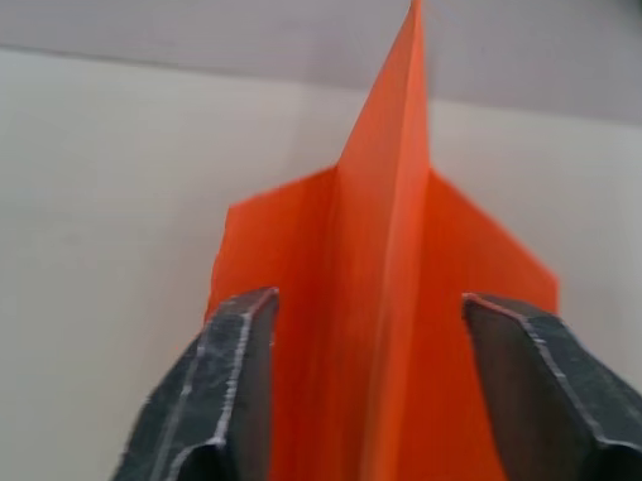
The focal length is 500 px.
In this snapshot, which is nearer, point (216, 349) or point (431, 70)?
point (216, 349)

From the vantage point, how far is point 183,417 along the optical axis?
0.06 metres

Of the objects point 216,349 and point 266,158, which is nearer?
point 216,349

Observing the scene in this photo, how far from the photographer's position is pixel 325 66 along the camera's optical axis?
194mm

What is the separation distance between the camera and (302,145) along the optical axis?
177mm

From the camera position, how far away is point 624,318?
0.506ft

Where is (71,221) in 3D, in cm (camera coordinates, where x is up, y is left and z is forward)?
(0.6, 7.9, 16.0)

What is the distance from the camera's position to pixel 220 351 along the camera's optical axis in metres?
0.07

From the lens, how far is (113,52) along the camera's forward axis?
19.1 cm

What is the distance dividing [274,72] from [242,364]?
5.82 inches

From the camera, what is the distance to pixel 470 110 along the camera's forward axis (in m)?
0.19

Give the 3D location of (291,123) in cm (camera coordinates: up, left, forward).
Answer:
(4.3, 1.1, 18.1)

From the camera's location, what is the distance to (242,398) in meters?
0.07

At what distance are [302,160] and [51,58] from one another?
104 mm

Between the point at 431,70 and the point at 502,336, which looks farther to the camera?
the point at 431,70

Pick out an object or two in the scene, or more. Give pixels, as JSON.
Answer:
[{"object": "paper airplane", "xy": [378, 288]}]

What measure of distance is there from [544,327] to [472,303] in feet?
0.07
